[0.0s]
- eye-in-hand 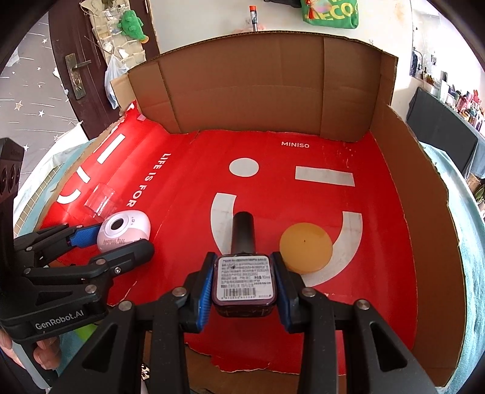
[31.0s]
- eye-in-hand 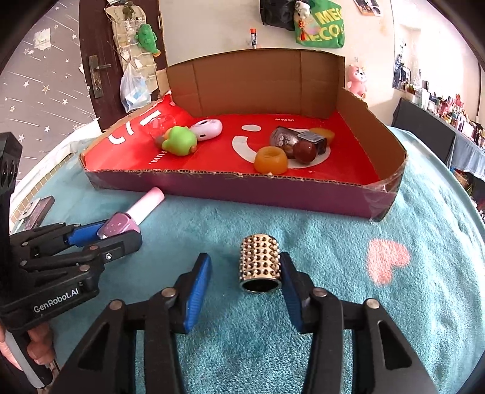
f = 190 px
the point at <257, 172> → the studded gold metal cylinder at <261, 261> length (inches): 5
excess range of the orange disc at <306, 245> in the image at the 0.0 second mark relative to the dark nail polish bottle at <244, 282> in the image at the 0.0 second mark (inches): 1
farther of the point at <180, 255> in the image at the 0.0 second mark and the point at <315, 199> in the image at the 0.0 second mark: point at <315, 199> in the image at the 0.0 second mark
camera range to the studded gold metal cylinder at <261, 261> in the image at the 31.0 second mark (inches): 4
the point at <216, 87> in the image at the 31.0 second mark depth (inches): 12
